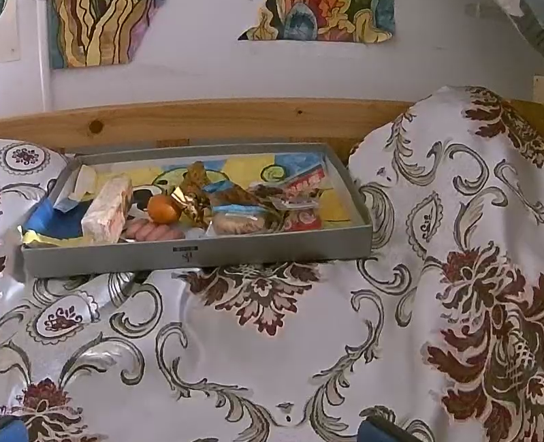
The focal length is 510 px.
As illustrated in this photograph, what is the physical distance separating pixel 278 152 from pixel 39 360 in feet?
1.451

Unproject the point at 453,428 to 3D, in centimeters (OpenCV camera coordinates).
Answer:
(12.4, 13.0, 30.1)

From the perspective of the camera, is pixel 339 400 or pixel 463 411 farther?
pixel 339 400

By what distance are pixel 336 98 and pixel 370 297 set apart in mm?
399

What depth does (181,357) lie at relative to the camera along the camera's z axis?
0.417 meters

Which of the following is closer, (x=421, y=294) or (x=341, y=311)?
(x=421, y=294)

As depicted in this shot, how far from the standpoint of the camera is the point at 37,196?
1.872 ft

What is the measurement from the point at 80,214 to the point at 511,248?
0.476 metres

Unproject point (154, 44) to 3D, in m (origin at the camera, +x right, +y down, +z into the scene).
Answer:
(-0.167, -0.271, 0.726)

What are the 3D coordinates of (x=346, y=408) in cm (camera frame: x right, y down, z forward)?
(5.8, 13.6, 35.7)

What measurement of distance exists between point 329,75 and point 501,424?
22.78 inches

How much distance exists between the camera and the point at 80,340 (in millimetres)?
393

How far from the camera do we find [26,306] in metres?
0.470

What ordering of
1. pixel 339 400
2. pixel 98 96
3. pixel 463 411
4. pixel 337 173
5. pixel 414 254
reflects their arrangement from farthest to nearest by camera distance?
pixel 98 96 > pixel 337 173 > pixel 414 254 > pixel 339 400 > pixel 463 411

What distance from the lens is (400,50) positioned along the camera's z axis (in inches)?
29.59

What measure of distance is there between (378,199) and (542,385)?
0.302 m

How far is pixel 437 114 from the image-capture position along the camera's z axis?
582mm

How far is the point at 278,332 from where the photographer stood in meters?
0.432

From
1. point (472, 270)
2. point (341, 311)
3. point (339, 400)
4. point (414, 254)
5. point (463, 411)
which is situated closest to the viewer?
point (463, 411)

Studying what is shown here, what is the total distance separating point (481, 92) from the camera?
23.42 inches

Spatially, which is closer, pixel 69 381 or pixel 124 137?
pixel 69 381

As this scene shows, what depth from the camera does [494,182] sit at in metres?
0.454

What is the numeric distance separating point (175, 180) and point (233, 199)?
0.171m
